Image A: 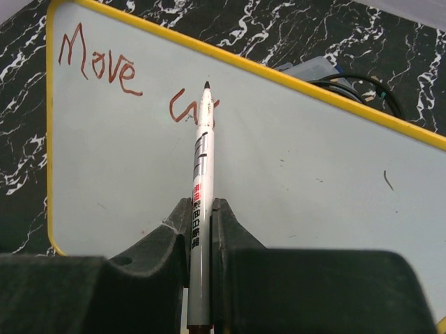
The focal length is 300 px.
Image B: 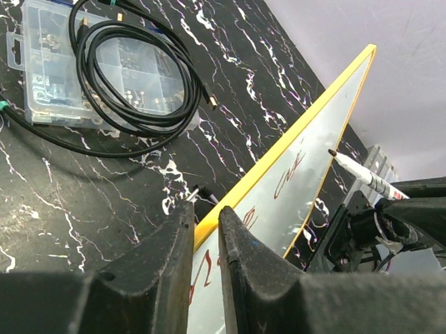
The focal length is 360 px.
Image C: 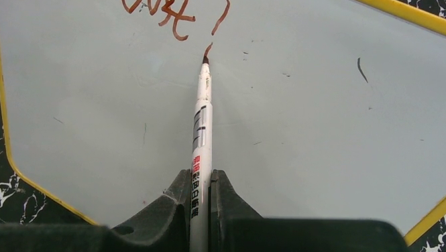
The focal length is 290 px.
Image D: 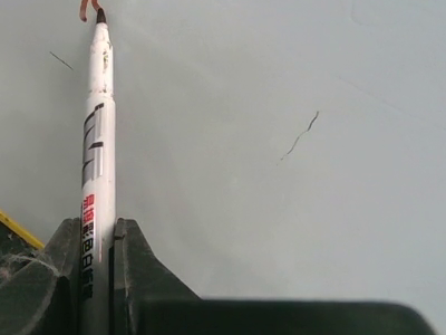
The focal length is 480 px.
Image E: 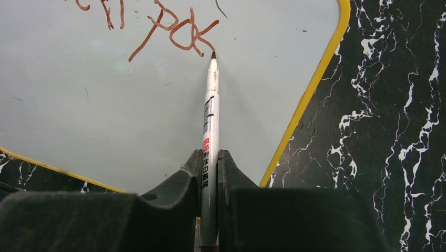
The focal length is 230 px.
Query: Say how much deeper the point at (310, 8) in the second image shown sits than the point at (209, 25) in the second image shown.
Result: 16.2 cm
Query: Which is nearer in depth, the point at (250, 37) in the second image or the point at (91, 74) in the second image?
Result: the point at (91, 74) in the second image
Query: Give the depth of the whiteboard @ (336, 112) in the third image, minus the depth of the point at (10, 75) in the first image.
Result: -33.8 cm
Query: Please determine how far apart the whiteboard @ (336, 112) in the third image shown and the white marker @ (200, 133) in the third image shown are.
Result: 7.5 cm
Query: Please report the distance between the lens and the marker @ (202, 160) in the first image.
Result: 15.0 cm
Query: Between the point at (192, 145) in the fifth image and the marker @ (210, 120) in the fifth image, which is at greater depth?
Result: the point at (192, 145) in the fifth image
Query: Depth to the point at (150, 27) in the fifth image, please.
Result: 16.5 cm
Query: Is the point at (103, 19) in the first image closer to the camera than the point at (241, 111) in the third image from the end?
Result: no
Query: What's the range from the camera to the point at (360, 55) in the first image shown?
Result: 52.5 cm
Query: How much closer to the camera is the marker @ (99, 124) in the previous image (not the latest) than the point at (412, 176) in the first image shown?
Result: 3.4 cm
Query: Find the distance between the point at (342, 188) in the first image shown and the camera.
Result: 19.2 cm
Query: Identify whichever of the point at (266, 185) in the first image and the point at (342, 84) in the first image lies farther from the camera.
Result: the point at (342, 84) in the first image
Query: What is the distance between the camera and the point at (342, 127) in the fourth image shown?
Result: 15.6 cm
